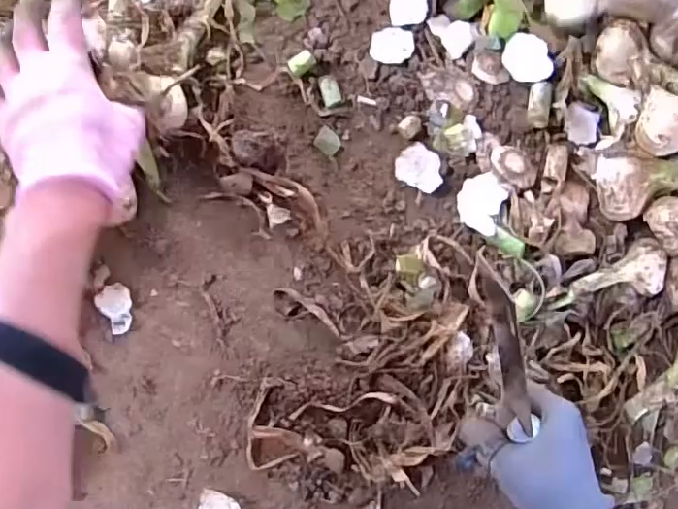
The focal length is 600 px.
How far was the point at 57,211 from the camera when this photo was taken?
0.919ft

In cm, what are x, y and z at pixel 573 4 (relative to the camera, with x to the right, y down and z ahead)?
(18.6, -18.9, 40.6)

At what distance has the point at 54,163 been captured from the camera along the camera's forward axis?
0.970 feet

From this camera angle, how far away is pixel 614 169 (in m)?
0.41

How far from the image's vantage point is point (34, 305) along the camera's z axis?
266 millimetres

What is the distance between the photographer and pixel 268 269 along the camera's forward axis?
0.47 metres

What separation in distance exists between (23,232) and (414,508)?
14.23 inches

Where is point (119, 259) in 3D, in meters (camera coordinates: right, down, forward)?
(-0.182, 0.005, 0.474)

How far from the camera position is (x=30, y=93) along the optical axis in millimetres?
309

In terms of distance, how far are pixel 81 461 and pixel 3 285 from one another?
264mm

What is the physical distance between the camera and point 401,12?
48.2 cm

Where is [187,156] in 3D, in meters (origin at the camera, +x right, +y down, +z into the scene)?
(-0.127, -0.082, 0.487)

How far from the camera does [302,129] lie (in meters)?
0.49

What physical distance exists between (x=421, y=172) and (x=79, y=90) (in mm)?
271

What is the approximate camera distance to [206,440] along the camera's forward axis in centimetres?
46.4
